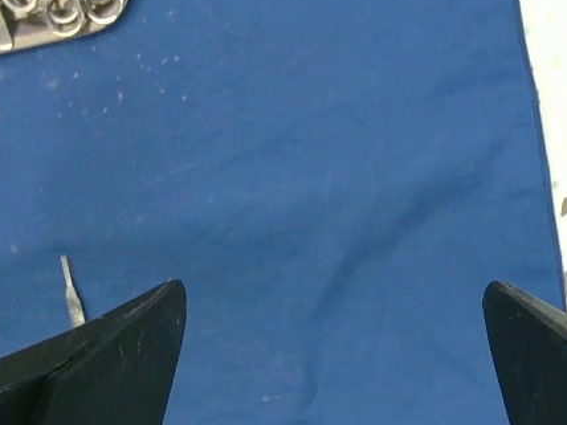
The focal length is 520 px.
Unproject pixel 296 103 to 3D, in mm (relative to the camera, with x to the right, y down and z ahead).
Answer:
(9, -69, 336)

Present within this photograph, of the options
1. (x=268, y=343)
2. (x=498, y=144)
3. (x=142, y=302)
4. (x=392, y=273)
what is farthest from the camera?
(x=268, y=343)

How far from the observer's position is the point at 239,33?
1.112ft

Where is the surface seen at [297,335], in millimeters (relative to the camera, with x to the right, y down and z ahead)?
(10, 85, 359)

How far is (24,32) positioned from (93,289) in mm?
177

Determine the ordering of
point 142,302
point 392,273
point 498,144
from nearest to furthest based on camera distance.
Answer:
point 142,302, point 498,144, point 392,273

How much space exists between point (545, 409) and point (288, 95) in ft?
0.877

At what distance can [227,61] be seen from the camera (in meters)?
0.343

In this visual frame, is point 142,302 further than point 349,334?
No

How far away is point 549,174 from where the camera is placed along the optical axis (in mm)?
313

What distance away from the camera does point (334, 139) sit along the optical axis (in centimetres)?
33.3

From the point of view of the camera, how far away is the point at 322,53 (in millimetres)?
330

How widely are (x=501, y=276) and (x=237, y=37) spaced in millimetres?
229

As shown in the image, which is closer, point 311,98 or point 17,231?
point 311,98

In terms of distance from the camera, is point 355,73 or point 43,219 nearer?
point 355,73

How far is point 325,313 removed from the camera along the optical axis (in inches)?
13.89

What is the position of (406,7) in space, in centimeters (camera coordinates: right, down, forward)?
(7.5, -12.6, 31.7)

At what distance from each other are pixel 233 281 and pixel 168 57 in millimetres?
153

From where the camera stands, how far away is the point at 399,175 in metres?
0.328

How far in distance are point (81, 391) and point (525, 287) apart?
302 millimetres

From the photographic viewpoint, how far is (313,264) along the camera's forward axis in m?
0.348

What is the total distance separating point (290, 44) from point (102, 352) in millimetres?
270

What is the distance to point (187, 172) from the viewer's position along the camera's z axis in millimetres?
354
